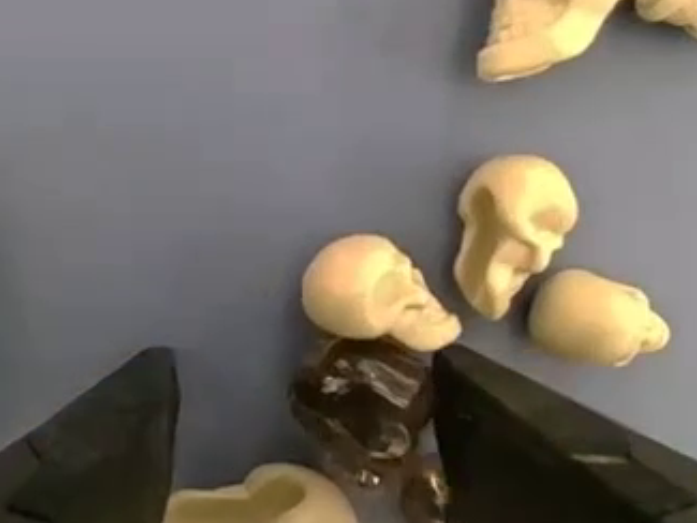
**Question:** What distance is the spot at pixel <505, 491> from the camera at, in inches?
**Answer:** 3.4 in

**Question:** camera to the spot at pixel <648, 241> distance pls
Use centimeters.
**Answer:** 12.6 cm

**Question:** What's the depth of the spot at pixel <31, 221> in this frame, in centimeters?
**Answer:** 9.3 cm

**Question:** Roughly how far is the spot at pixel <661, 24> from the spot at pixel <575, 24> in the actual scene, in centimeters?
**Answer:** 2.9 cm

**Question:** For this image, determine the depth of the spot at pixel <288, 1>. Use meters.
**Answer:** 0.101 m

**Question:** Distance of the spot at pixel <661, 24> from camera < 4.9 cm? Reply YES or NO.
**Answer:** NO

